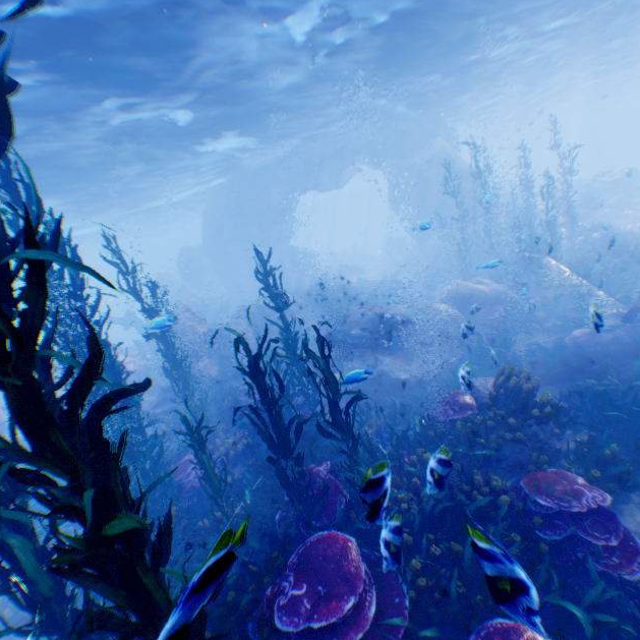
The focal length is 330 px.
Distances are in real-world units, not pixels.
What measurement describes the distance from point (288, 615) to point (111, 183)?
25.4m

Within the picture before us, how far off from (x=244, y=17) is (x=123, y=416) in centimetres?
1175

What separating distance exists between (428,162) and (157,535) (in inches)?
1183

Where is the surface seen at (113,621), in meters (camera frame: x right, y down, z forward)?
(-1.32, 1.93, 2.10)

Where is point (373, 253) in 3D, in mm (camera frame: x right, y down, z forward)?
(7480, -9191, 45003)

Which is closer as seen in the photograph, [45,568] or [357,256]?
[45,568]

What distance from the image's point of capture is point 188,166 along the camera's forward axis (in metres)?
22.6

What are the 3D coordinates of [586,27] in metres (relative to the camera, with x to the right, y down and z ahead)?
(15.27, -16.73, 18.52)

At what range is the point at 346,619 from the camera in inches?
154

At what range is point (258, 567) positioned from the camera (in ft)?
17.7

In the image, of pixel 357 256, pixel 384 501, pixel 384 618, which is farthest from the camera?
pixel 357 256

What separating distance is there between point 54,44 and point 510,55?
22897mm

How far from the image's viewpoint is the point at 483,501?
218 inches

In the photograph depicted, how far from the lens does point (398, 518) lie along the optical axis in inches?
165

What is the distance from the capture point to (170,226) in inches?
1904

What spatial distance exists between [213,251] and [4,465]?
33131mm

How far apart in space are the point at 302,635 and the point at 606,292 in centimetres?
1613

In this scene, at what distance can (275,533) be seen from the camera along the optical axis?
5.79 meters

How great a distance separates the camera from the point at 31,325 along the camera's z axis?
4.92 feet

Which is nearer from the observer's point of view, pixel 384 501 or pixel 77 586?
pixel 384 501

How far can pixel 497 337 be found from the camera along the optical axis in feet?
44.8

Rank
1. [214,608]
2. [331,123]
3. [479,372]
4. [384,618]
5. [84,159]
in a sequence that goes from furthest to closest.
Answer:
1. [331,123]
2. [84,159]
3. [479,372]
4. [214,608]
5. [384,618]
